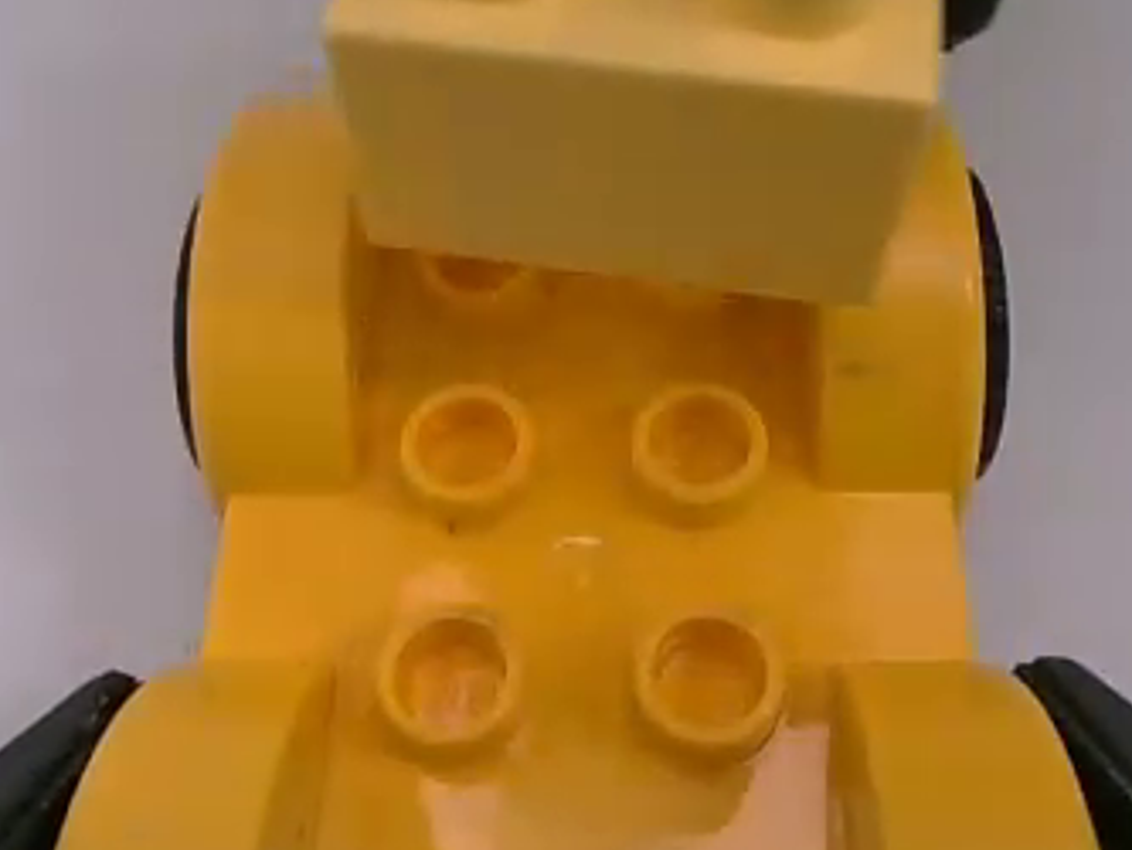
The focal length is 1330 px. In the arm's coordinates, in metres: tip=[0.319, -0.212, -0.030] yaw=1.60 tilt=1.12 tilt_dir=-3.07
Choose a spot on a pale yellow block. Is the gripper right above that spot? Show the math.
Pale yellow block: at (633, 130)
Spot straight below the gripper: (593, 742)
Gap right in the picture: about 0.007 m
Gap up in the picture: about 0.019 m
Picture right, in the arm's axes = (cos(yaw), sin(yaw)) = (cos(1.60), sin(1.60)) = (-0.029, 1.000)
Picture up, in the arm's axes = (-sin(yaw), cos(yaw)) = (-1.000, -0.029)
Move = gap right * picture right + gap up * picture up = 0.007 * (-0.029, 1.000) + 0.019 * (-1.000, -0.029) = (-0.019, 0.006) m
New position = tip + move = (0.319, -0.212) + (-0.019, 0.006) = (0.300, -0.206) m
Length of the move = sqrt((-0.019)^2 + 0.006^2) = 0.01992 m
Lined up (within 0.02 m)? 0.01992 < 0.02, so yes
